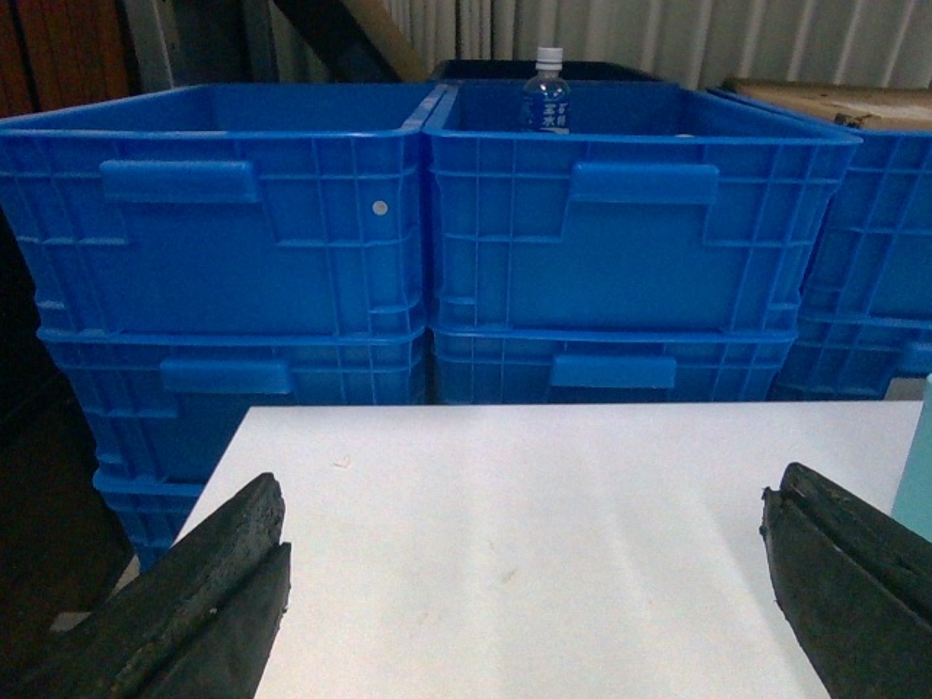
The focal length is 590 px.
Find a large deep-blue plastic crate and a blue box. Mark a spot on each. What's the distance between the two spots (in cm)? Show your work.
Large deep-blue plastic crate: pixel (667, 217), depth ~ 44.9 cm
Blue box: pixel (484, 367), depth ~ 51.7 cm
Difference across the image ~ 18.2 cm
Depth difference = 51.7 - 44.9 = 6.8 cm
Straight-line distance = sqrt(difference across the image**2 + depth difference**2) = sqrt(18.2**2 + 6.8**2) = 19.4 cm
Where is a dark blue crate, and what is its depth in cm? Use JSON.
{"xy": [846, 357], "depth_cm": 54.7}
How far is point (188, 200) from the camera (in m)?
0.407
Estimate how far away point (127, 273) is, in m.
0.448
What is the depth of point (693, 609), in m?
0.326
